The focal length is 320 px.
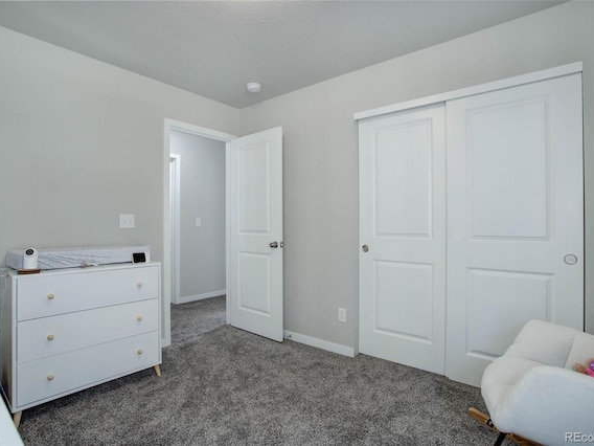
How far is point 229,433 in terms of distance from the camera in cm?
163

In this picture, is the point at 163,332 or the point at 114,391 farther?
the point at 163,332

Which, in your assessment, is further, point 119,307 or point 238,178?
point 238,178

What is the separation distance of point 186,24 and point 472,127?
76.3 inches

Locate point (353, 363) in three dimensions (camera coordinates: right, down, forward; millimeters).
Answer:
(436, 1074, 2449)

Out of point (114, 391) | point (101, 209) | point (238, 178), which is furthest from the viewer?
point (238, 178)

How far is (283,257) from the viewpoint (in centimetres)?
306

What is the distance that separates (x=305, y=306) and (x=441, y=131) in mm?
1810

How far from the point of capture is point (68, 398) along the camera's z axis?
1957 mm

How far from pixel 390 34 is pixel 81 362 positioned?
2.82 meters

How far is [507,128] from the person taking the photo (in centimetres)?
198

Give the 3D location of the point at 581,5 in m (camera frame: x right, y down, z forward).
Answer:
(1.58, -1.20, 1.77)

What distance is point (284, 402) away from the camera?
1.91 meters

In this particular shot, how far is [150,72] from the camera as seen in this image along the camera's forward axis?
8.67 ft

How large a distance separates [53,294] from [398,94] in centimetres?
261

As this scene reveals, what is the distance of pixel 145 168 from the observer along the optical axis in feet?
8.90

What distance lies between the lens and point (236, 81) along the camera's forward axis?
9.17 ft

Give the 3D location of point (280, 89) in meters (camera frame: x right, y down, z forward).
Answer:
(-0.15, -1.24, 2.98)

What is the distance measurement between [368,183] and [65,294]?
2.17 meters

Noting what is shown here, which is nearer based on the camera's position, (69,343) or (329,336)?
(69,343)

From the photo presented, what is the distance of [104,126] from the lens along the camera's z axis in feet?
8.10

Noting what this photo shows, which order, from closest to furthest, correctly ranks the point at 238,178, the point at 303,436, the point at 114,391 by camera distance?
the point at 303,436 < the point at 114,391 < the point at 238,178

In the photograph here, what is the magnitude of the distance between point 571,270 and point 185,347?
9.20 feet
